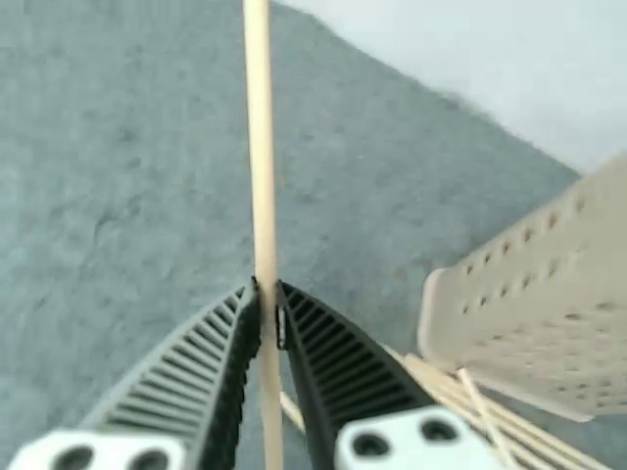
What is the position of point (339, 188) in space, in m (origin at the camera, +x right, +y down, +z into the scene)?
(0.018, -0.034, 0.301)

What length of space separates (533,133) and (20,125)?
0.419 metres

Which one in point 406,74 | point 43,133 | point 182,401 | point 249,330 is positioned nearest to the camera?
point 182,401

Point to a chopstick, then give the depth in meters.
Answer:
(258, 147), 0.123 meters

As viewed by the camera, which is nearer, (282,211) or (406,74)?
(282,211)

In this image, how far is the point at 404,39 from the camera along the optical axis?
1.330ft

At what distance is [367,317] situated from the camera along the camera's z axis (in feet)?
0.874

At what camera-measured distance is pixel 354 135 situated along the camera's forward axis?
0.328 m

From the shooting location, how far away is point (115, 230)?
249 millimetres

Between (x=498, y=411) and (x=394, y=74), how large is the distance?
0.891ft

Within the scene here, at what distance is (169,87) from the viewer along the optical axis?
30.4 centimetres

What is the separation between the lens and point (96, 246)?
0.242 metres

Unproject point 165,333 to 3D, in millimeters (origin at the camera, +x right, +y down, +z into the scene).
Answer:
(-78, 50, 233)

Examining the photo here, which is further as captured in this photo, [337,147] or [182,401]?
[337,147]

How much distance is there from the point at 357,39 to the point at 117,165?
0.259 m

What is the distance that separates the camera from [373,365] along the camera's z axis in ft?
0.316

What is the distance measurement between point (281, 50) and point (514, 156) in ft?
0.704

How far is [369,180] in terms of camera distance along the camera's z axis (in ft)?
1.024
